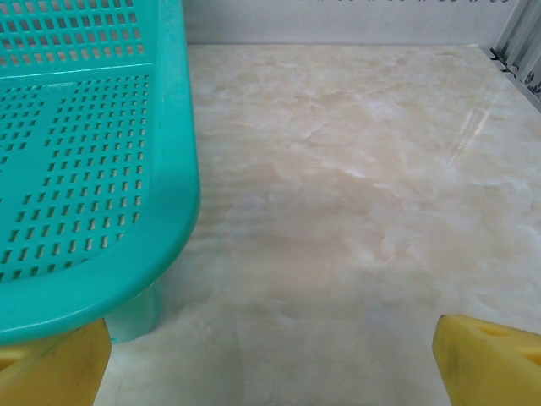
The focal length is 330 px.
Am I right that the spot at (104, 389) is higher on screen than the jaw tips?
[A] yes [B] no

B

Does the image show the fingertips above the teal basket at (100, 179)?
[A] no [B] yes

A

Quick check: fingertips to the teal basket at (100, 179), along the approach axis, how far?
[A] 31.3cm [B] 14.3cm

B

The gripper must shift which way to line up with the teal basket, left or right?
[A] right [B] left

B

